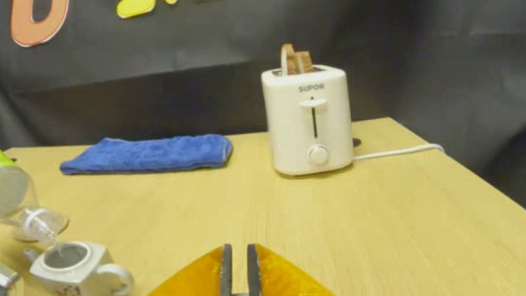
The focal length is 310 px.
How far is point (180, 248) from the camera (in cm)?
30.0
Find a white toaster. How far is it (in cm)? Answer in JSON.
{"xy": [305, 97], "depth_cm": 42.6}
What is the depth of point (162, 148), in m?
0.614
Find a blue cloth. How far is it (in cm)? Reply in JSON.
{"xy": [187, 151], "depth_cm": 58.4}
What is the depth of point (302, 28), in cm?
62.7
